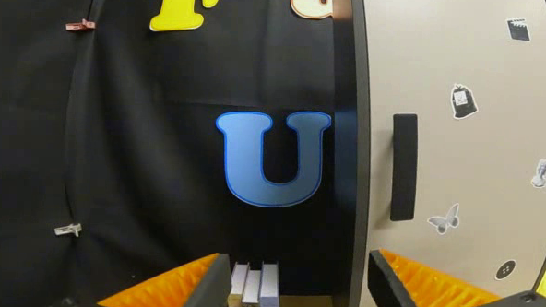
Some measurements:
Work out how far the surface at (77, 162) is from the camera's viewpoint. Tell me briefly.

Roughly 780 millimetres.

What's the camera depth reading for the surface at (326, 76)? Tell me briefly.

Estimated at 800 millimetres.

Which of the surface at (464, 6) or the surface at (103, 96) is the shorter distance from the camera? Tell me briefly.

I'd say the surface at (464, 6).

